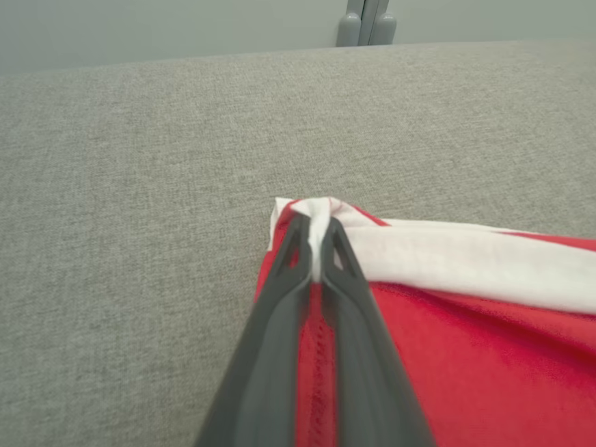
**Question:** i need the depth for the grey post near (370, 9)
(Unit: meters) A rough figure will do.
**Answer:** 0.55m

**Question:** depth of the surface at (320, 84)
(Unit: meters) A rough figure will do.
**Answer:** 0.21m

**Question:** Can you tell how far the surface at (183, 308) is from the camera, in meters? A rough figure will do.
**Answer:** 0.12m

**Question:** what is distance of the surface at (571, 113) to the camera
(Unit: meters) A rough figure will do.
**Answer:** 0.21m

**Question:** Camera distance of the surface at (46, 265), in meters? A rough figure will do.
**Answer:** 0.13m

